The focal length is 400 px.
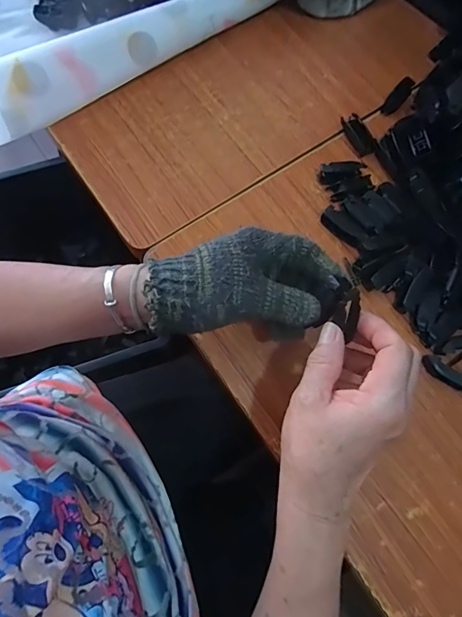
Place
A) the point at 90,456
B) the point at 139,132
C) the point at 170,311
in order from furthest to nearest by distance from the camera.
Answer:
the point at 139,132 > the point at 90,456 > the point at 170,311

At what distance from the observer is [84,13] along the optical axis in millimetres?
459

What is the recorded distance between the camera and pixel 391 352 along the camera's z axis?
259 mm

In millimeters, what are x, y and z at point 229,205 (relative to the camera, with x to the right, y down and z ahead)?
(-2, -108, 417)

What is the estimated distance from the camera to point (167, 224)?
40.8 centimetres

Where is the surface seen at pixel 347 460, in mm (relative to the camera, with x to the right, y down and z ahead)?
(72, 93, 244)

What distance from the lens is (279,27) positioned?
0.487 meters

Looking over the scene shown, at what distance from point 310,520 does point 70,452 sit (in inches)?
9.31

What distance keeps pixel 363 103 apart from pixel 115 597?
0.526 meters

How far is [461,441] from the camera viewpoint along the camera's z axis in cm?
36.7

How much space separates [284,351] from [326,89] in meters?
0.318

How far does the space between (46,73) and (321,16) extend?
0.336 meters

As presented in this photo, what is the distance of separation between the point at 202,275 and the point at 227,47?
0.343 metres

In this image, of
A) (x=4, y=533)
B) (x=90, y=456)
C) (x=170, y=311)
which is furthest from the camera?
(x=90, y=456)

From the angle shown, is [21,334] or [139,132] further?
[139,132]

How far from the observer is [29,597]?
214mm

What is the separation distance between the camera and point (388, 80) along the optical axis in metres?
0.468

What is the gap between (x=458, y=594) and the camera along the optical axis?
329 millimetres

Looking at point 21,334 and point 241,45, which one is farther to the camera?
point 241,45

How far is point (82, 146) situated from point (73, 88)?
0.057 m

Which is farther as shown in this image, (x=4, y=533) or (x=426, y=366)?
(x=426, y=366)

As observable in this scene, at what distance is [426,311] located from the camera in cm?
38.1

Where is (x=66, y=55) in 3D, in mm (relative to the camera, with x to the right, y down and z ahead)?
(-165, -254, 400)
